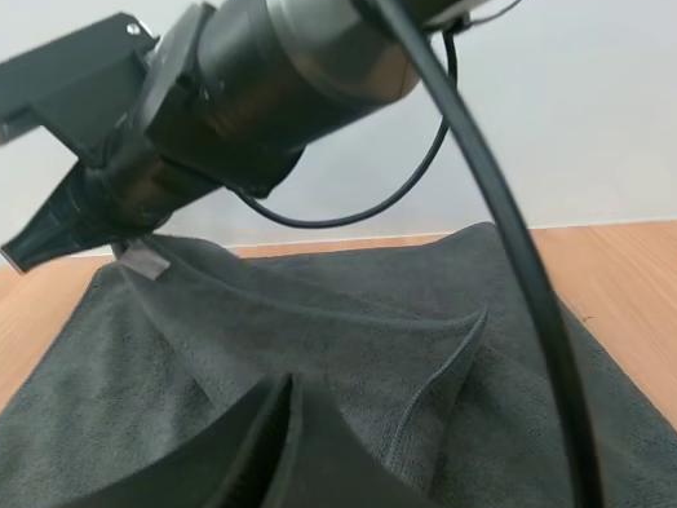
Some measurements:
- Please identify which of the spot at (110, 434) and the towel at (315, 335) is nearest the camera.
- the spot at (110, 434)
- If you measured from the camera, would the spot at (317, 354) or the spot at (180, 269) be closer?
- the spot at (317, 354)
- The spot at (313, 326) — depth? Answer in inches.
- 14.4 inches
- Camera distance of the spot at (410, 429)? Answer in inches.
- 10.7 inches
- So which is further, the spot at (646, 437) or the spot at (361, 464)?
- the spot at (646, 437)
